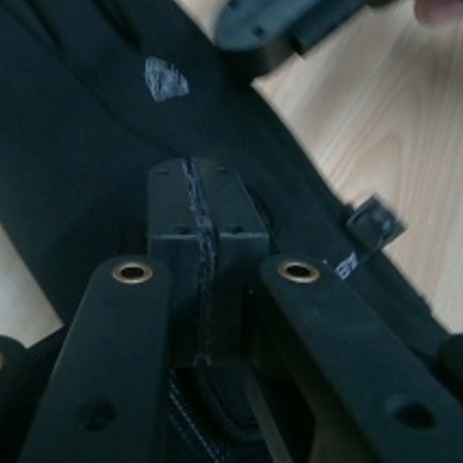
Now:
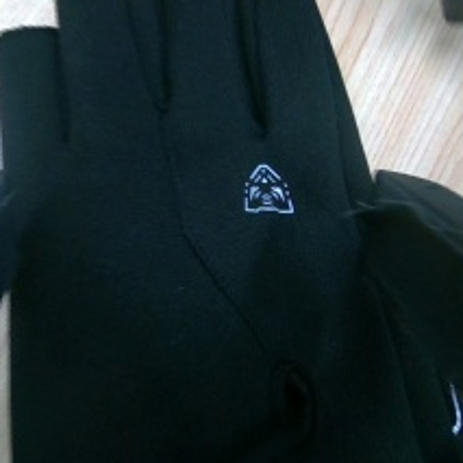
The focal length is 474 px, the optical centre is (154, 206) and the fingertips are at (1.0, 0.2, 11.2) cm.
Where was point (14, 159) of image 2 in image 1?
[12, 69]
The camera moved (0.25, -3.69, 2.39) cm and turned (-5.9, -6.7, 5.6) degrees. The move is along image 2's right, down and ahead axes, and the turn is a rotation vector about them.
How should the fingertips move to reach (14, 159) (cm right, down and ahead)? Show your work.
Same point in image 1: (12, 69)
Lens distortion: small
With the camera's turn undone = (12, 69) rotated by (5.9, 6.7, -5.6) degrees = (52, 31)
Shift in y = 31 - 159 = -128 px
Pixels from centre = 31 - 206 = -175 px
Depth = (focal length × move down - pixels from centre × move ahead) / shift = (474 × (-3.69) - (-175) × 2.39) / (-128) = (-1749.06 - (-418.25)) / (-128) = -1330.81 / (-128) = 10.4 cm
Right of the camera = (x - centre x) × depth / focal length = (14 - 154) × 10.4 / 474 = -3.1 cm
Down from the camera = (y - centre y) × depth / focal length = (159 - 206) × 10.4 / 474 = -1.0 cm
From the fingertips = (right, down, depth) - fingertips = (-3.1, -1.0, 10.4) - (1.0, 0.2, 11.2) = (-4.1, -1.2, -0.8) cm
Between the fingers? maybe
